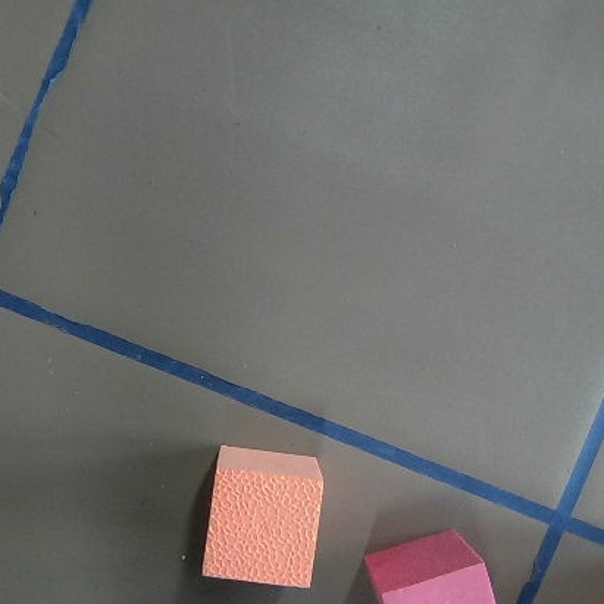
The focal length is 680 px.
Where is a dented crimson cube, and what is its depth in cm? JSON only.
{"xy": [432, 587], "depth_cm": 37.0}
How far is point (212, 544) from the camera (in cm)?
36.5
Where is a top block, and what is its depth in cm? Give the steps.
Pixel: (269, 491)
Opposite edges: (210, 510), (318, 524)
Apparent size = √((318 - 210)² + (524 - 510)²) = 109 px
Actual size ≈ 5.8 cm
Depth = focal length × actual size / apparent size = 680 × 5.8 / 109 = 36.2 cm
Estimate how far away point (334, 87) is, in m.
0.42
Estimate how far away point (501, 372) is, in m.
0.43
